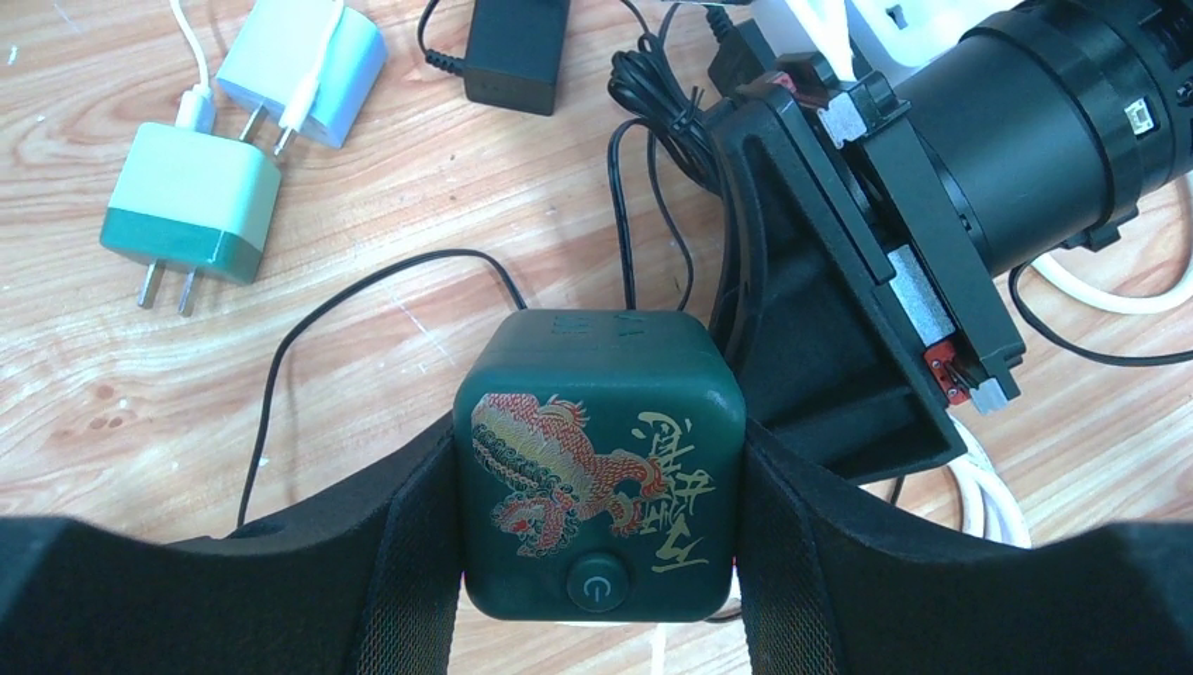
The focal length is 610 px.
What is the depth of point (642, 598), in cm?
12.3
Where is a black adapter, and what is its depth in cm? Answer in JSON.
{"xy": [507, 66], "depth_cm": 22.0}
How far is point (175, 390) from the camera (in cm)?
21.3
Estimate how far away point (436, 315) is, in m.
0.23
